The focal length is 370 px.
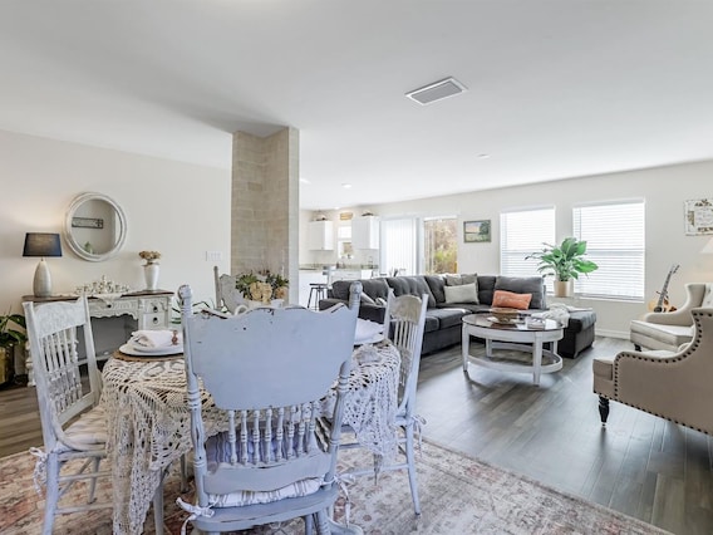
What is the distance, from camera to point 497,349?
479cm

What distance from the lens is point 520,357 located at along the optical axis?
441cm

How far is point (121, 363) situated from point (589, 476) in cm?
243

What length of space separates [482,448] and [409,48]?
2.52 m

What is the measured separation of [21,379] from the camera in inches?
134

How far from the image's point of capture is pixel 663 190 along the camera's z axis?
537cm

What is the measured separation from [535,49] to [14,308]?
5037 millimetres

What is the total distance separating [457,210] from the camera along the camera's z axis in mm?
7385

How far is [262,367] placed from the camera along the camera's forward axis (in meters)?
0.97

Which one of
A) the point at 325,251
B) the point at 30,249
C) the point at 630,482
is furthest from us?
the point at 325,251

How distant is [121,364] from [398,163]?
4326 millimetres

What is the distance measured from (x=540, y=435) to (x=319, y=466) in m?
2.04

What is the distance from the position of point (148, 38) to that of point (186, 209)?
2.86m

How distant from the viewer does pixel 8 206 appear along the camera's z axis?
3.51m

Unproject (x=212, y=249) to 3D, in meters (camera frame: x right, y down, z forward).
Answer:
(-1.98, -0.25, 4.97)

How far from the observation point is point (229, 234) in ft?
16.9

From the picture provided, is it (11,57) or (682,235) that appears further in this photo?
(682,235)

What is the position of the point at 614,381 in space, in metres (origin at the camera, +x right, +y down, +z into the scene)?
(1.75, 0.77, 2.58)

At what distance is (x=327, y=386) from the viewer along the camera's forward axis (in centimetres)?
107

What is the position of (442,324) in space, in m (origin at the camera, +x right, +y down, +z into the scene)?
(1.08, 0.72, 4.70)

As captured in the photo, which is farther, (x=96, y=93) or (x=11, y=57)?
(x=96, y=93)

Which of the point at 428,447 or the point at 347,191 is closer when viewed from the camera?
the point at 428,447

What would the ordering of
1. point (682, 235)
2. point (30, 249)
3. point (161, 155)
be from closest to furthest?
1. point (30, 249)
2. point (161, 155)
3. point (682, 235)
